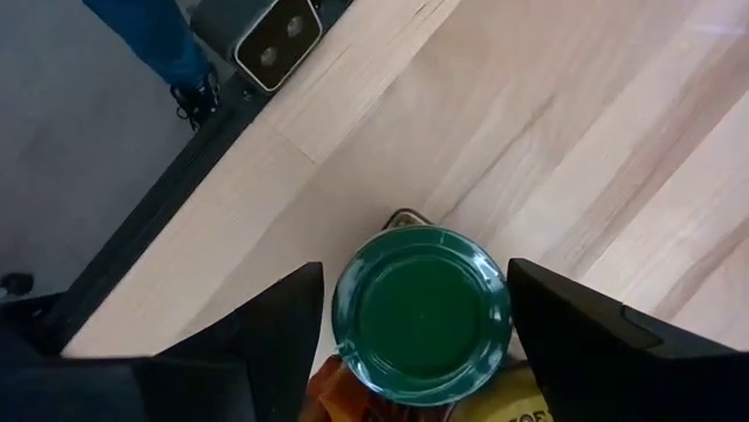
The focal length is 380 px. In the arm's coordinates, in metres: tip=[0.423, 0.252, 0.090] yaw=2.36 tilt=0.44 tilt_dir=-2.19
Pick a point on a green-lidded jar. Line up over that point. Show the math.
Green-lidded jar: at (421, 315)
Where the gripper would land: (413, 277)
Error right in the picture ≈ 0.001 m
Error up in the picture ≈ -0.007 m
Picture right, in the arm's axes = (cos(yaw), sin(yaw)) = (cos(2.36), sin(2.36)) = (-0.710, 0.704)
Picture up, in the arm's axes = (-sin(yaw), cos(yaw)) = (-0.704, -0.710)
Move = error right · picture right + error up · picture up = 0.001 · (-0.710, 0.704) + (-0.007) · (-0.704, -0.710) = (0.004, 0.006) m
Target = tip + move = (0.423, 0.252) + (0.004, 0.006) = (0.427, 0.258) m
Distance to move = √(0.004² + 0.006²) = 0.007 m
Lined up before moving (within 0.02 m)? 0.007 < 0.02, so yes
